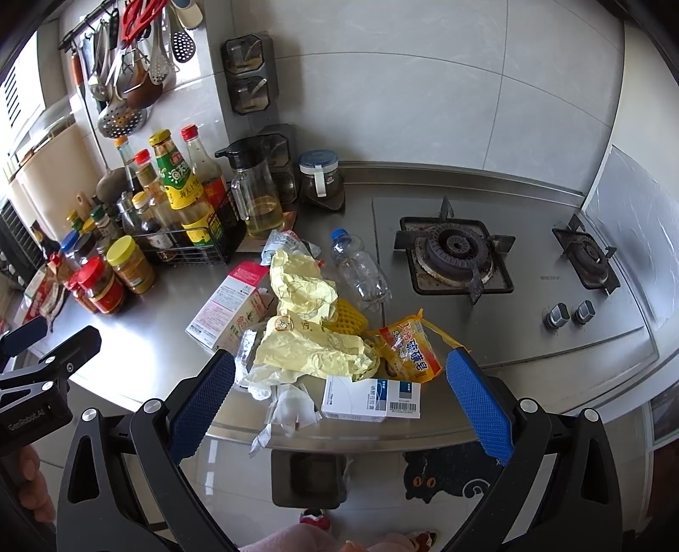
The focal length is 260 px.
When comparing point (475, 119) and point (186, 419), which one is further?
point (475, 119)

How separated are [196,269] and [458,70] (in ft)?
2.314

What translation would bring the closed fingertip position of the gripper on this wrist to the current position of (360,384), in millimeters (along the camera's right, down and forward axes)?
(23, 82, 148)

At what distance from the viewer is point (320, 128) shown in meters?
0.534

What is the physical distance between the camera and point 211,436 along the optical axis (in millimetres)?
274

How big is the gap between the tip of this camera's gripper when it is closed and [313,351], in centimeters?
18.7

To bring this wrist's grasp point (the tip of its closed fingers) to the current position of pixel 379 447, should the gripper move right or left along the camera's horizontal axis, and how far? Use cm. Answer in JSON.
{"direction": "right", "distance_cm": 4.8}

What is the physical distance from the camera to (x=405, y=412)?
0.848 feet

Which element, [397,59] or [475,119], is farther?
[475,119]

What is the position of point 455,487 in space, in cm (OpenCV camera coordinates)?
(48.2, 86.4, 74.2)

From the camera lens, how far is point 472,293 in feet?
1.234

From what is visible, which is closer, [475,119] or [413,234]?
[413,234]

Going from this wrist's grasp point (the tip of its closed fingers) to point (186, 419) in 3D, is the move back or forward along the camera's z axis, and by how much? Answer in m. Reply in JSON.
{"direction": "back", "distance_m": 0.063}

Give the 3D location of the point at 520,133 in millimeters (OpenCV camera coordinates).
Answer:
(473, -381, 479)

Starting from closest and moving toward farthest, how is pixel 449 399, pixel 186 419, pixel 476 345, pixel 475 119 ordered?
pixel 186 419 → pixel 449 399 → pixel 476 345 → pixel 475 119

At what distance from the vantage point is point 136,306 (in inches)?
16.15

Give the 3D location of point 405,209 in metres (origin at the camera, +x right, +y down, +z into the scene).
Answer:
(0.143, -0.148, 0.535)

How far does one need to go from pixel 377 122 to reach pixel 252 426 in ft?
2.066

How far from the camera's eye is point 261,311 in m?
0.383

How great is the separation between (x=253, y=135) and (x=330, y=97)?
19.5 cm

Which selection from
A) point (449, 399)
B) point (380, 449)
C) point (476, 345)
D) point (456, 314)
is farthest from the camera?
point (456, 314)

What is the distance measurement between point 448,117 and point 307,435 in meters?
0.677

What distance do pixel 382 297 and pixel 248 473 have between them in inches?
40.12

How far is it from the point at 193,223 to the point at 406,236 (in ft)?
1.204

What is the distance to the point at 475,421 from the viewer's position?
76 millimetres

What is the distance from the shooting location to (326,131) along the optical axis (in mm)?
540

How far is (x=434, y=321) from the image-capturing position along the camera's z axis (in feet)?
1.190
